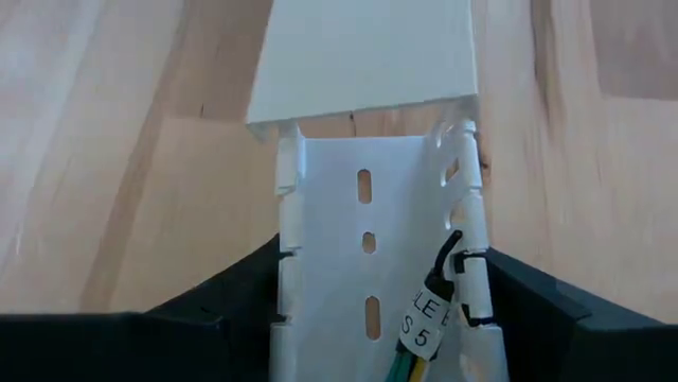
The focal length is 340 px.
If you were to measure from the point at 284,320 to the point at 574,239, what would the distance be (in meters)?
0.105

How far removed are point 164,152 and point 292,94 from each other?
8.6cm

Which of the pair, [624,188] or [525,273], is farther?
[624,188]

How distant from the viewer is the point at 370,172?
0.111m

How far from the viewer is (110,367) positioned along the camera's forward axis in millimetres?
37

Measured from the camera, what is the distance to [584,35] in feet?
0.471

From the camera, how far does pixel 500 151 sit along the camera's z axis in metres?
0.131

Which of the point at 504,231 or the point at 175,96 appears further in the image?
the point at 175,96

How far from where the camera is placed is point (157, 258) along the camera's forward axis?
0.124 meters

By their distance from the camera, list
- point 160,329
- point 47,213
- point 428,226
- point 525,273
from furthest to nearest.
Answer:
1. point 47,213
2. point 428,226
3. point 525,273
4. point 160,329

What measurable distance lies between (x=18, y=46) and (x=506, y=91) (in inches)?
8.44

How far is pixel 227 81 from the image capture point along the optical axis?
0.473ft

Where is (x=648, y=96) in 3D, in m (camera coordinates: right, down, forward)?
(0.122, -0.039, 0.135)

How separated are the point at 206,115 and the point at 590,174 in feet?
0.496

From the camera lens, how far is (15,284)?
12.3 cm

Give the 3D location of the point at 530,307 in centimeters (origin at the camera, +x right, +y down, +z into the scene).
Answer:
(3.7, 2.2, 6.6)

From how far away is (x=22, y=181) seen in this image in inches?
5.30
